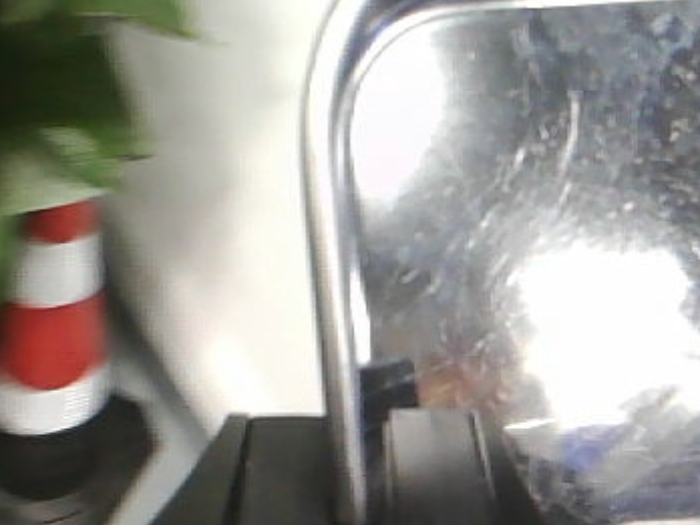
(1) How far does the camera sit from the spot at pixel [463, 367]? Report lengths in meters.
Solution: About 0.15 meters.
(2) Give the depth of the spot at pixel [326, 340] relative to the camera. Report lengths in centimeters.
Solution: About 11 centimeters.
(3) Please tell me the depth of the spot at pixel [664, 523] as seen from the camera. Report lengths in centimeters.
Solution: About 16 centimeters.
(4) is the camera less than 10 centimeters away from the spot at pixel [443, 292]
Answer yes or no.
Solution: No.
